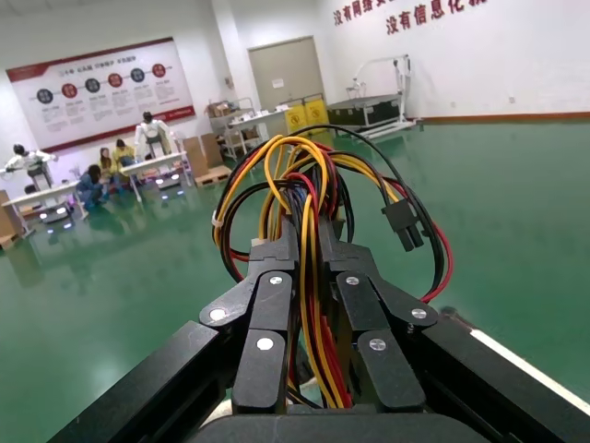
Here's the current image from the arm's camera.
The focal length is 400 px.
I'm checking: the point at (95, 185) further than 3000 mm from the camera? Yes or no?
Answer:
Yes
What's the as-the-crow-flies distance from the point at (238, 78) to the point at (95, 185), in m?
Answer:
4.097 m
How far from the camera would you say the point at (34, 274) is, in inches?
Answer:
186.2 in
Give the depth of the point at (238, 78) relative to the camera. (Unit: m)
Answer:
9.531 m
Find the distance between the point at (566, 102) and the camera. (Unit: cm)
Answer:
577.2 cm
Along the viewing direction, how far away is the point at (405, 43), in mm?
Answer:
7819 mm
